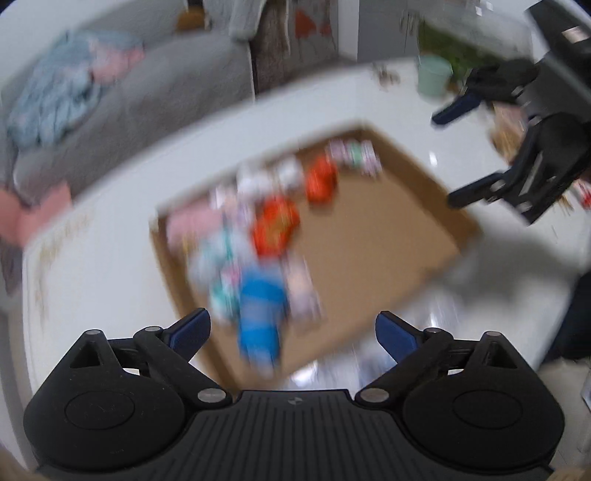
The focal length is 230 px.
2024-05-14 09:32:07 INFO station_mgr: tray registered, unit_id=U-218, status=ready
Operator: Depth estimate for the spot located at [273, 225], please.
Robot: About 24.5 cm.
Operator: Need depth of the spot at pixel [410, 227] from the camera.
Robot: About 25.6 cm.
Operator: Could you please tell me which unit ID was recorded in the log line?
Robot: U-218
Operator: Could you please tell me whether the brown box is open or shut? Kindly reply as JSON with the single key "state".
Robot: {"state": "open"}
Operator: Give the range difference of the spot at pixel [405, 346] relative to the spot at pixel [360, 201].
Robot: About -18.7 cm.
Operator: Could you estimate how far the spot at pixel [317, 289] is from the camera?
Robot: About 23.1 cm.
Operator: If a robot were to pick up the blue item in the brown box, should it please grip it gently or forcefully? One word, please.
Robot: Gently
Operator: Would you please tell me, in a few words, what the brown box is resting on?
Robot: On a white table
